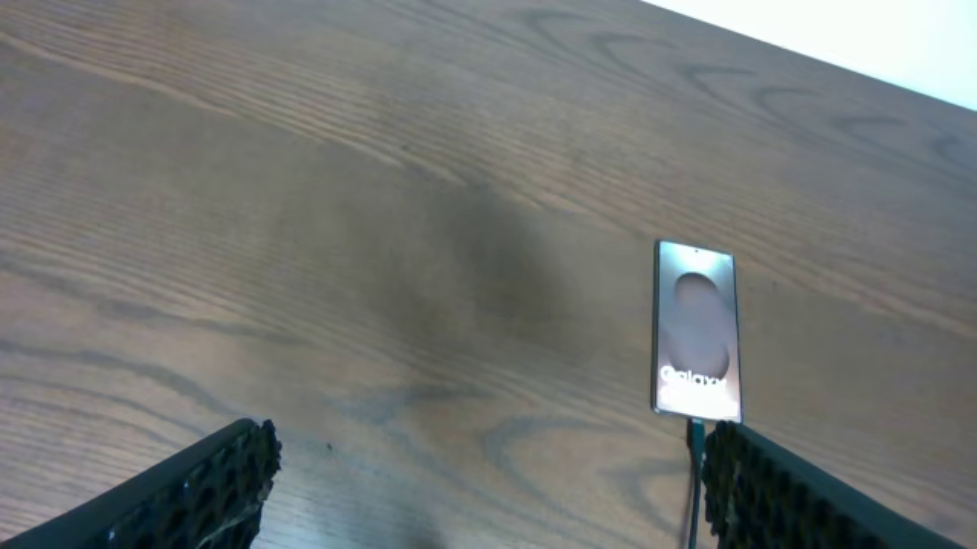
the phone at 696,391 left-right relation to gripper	Right.
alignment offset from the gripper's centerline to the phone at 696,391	17.2cm right and 19.9cm down.
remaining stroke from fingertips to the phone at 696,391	26.0cm.
